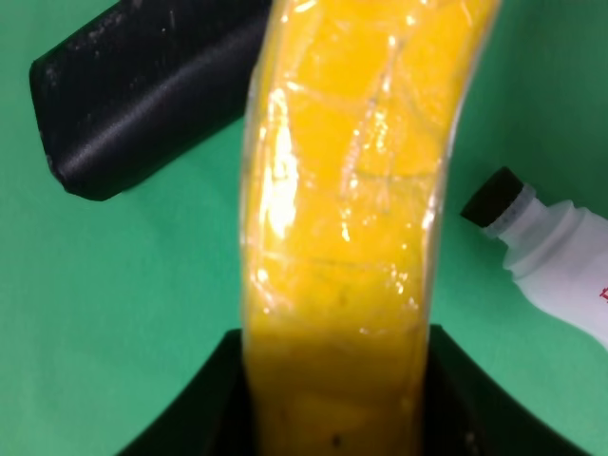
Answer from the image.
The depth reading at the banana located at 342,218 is 9.2 cm.
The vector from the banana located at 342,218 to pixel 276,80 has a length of 2.5 cm.
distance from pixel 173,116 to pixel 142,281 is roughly 7.7 cm
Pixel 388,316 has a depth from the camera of 9.4 cm.
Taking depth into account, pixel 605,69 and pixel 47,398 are 26.9 cm apart.
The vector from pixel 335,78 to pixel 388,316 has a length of 3.9 cm.
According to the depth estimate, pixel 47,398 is 26.3 cm from the camera.
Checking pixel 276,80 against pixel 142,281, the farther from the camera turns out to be pixel 142,281.
